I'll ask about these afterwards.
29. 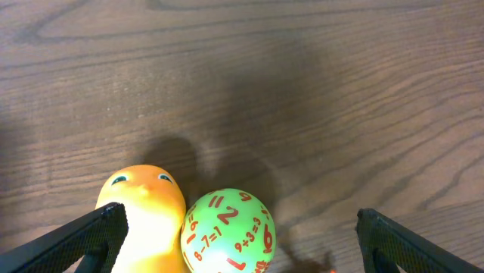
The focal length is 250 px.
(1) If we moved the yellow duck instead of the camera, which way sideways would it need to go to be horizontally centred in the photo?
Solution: Right
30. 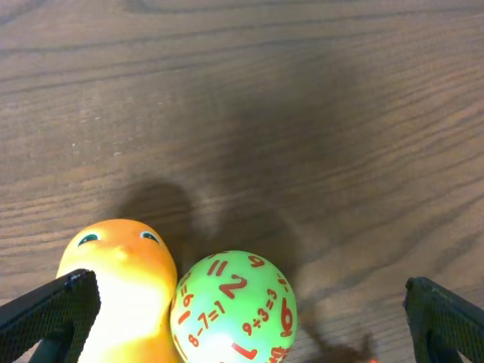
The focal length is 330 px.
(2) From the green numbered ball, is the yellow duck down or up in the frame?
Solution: Up
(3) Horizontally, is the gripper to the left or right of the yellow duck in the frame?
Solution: Right
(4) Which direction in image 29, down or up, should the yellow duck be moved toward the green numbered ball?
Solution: Down
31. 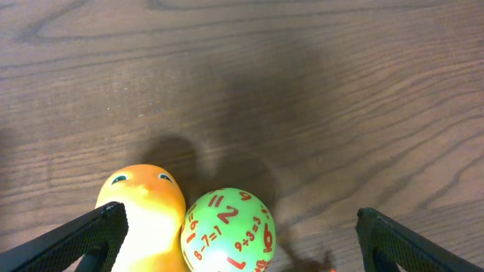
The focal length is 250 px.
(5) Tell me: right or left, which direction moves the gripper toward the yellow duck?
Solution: Left
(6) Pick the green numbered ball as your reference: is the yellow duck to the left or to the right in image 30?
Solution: Left
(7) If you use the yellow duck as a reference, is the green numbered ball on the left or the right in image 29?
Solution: Right
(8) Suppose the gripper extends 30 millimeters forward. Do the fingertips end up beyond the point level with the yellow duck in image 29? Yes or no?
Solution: No
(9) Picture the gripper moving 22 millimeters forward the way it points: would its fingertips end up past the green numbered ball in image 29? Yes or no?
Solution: No
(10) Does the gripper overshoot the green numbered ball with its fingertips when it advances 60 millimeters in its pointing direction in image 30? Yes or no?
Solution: Yes
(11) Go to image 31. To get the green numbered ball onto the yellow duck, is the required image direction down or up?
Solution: Up
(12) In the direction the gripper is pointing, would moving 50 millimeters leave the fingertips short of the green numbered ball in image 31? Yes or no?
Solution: No
